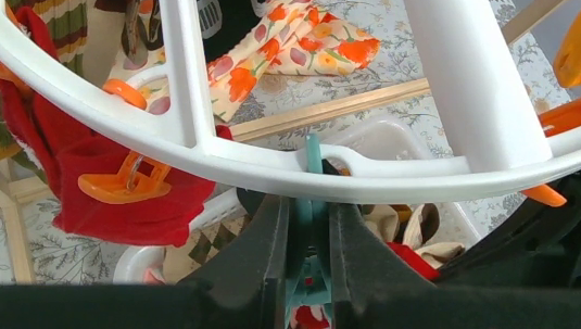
1. Looking at this photo, is the spot at pixel (52,10) or the spot at pixel (350,52) farther from where the picture was taken?
a. the spot at pixel (350,52) b. the spot at pixel (52,10)
a
2. How far does the spot at pixel (361,130) lie from the point of view of this shot?
a. 342.8 centimeters b. 96.7 centimeters c. 182.0 centimeters d. 51.3 centimeters
d
3. Distance of the spot at pixel (418,70) from the lens?
a. 39.7 centimeters b. 69.8 centimeters c. 22.6 centimeters d. 122.6 centimeters
b
4. How much is the distance from the spot at pixel (52,10) to the spot at pixel (350,52)?
a. 130.0 centimeters b. 73.4 centimeters c. 23.4 centimeters d. 41.4 centimeters
d
